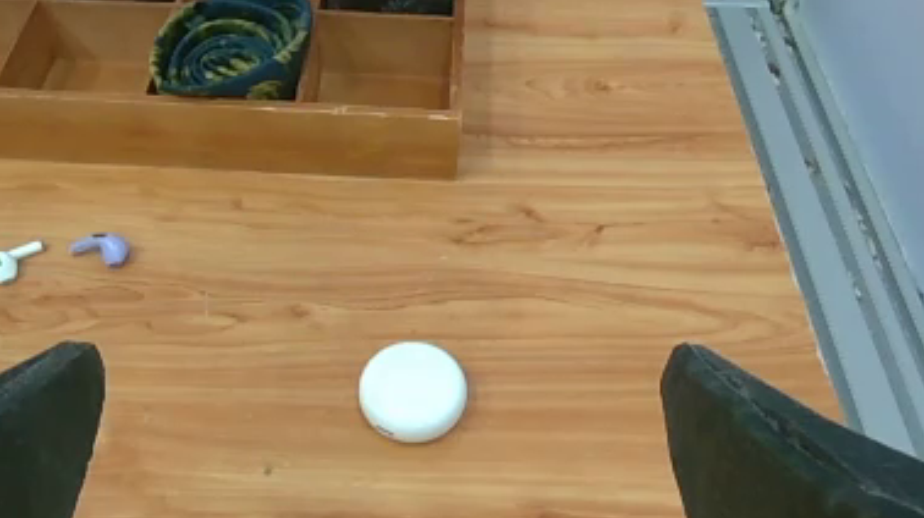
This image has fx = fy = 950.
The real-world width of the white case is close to 5.0 cm.
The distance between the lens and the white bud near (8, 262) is 48.4 cm.
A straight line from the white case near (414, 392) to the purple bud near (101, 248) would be 18.8 cm long.
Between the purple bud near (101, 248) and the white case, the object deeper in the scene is the purple bud.
